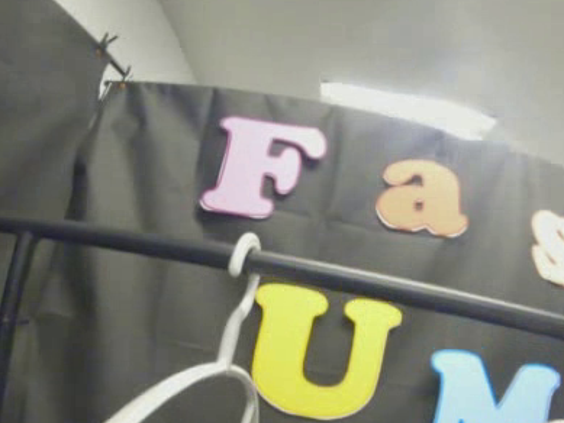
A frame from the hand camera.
**Question:** I'd like the distance from the camera to the point at 389,21. In mm, please. Format: JSON
**Answer:** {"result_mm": 2459}

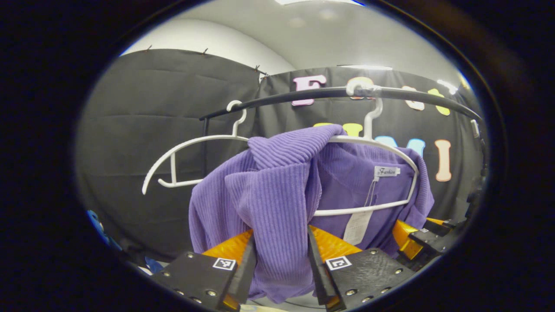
**Question:** I'd like the distance from the camera to the point at 312,109. In mm, please. Format: JSON
**Answer:** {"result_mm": 921}

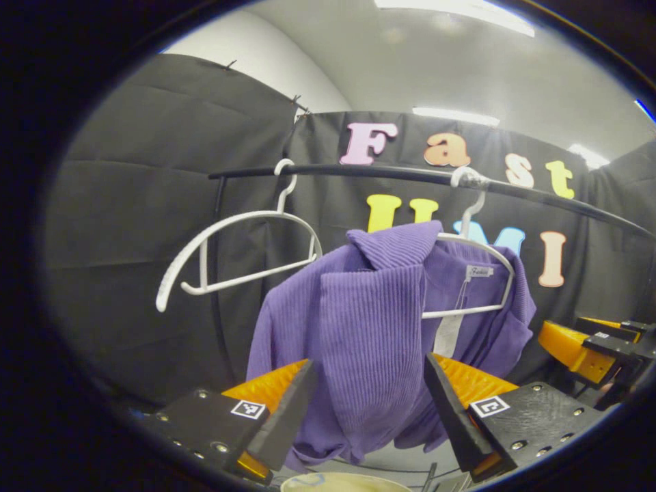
**Question:** I'd like the distance from the camera to the point at 460,199. In mm, please. Format: JSON
**Answer:** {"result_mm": 790}

